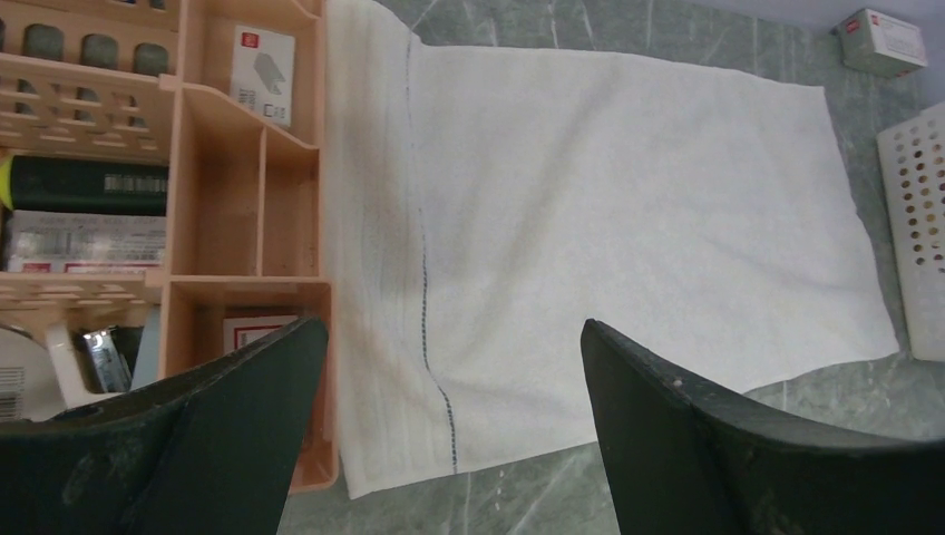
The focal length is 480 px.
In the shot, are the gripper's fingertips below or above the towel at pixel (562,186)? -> below
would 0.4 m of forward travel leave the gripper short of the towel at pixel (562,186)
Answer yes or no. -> no
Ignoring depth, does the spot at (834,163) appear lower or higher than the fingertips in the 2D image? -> higher
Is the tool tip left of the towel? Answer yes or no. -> yes
